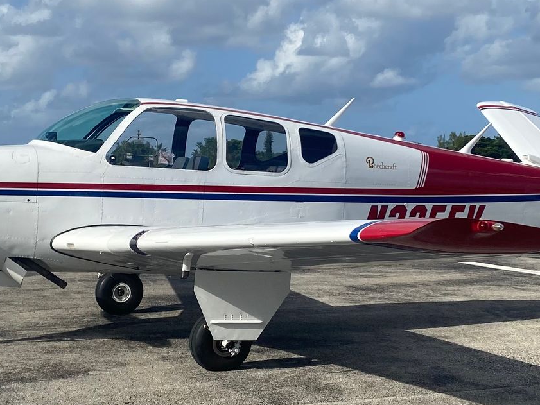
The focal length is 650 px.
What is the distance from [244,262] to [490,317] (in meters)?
4.19

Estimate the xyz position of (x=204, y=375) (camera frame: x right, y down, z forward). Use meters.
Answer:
(-0.55, 1.44, 5.48)

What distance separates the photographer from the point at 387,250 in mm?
4352

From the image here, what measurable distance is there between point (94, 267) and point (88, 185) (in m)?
0.84

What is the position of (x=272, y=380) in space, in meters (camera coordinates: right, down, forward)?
(0.02, 1.45, 5.32)

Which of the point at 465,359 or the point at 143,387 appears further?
the point at 465,359

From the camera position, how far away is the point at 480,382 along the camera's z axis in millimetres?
5368

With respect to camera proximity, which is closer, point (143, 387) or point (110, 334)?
point (143, 387)

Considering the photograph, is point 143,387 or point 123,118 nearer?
point 143,387

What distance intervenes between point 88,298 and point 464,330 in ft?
16.2

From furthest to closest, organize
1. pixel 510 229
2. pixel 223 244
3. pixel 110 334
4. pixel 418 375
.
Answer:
1. pixel 110 334
2. pixel 418 375
3. pixel 223 244
4. pixel 510 229

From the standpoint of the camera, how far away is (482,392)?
5102 millimetres

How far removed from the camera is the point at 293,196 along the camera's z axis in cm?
637

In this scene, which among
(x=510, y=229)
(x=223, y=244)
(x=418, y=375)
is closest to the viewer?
(x=510, y=229)

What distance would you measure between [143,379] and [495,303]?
5.58 meters

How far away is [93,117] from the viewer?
20.4 ft

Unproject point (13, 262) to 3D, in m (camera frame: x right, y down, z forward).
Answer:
(-2.26, 0.53, 5.77)

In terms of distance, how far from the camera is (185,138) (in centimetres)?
623

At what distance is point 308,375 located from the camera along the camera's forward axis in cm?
545

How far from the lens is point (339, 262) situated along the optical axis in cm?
504

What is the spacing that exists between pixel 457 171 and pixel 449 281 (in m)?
4.34

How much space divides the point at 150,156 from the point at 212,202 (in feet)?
2.34

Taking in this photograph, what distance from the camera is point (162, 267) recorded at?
599 cm
